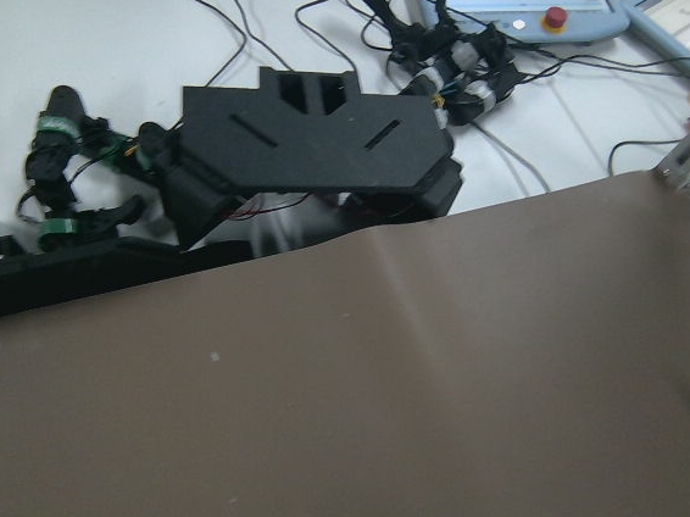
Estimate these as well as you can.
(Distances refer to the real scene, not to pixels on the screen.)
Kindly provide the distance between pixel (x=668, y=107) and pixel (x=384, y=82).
Straight line: 400 millimetres.
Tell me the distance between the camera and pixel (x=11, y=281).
Estimated at 430 millimetres.
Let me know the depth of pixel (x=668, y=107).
The depth is 769 millimetres.
